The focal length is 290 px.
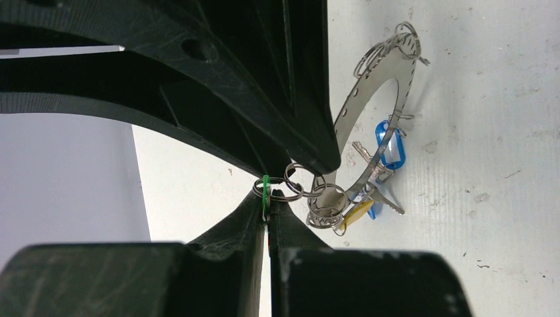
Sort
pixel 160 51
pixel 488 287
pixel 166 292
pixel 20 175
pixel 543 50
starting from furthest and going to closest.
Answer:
1. pixel 20 175
2. pixel 488 287
3. pixel 543 50
4. pixel 160 51
5. pixel 166 292

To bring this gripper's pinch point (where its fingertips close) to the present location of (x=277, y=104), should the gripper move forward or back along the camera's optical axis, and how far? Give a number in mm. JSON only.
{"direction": "back", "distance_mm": 50}

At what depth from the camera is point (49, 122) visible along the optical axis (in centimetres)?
51.8

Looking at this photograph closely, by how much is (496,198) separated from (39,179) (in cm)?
66.5

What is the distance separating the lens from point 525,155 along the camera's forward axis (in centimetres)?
22.1

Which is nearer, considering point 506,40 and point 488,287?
point 506,40

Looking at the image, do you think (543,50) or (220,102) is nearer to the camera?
(220,102)

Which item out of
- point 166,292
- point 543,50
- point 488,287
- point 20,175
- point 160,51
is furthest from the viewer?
point 20,175

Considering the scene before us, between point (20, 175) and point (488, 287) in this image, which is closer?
point (488, 287)

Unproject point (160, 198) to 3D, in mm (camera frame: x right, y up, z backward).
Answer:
(-236, -72, -568)

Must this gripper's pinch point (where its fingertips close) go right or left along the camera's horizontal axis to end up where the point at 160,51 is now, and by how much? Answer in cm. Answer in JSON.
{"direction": "left", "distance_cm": 2.6}

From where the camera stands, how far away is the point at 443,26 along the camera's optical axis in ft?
0.787

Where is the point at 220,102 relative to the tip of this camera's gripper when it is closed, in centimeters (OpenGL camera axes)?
(-2.1, 4.4, 1.9)

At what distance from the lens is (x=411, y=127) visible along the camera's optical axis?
0.269 metres

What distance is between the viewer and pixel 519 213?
0.753ft

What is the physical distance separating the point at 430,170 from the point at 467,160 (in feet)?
0.102

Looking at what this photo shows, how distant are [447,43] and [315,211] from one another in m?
0.193

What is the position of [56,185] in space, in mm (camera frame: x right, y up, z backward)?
(-413, -44, -525)

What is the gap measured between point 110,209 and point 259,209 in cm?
60.8

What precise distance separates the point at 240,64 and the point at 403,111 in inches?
8.91

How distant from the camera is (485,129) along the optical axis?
234 mm

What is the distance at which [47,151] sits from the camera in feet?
1.684

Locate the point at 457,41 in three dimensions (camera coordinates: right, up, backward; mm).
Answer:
(150, 101, -236)

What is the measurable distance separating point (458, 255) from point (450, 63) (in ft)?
0.565

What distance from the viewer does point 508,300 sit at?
0.244m

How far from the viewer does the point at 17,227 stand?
479 mm

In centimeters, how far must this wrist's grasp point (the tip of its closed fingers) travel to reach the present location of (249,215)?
4.7
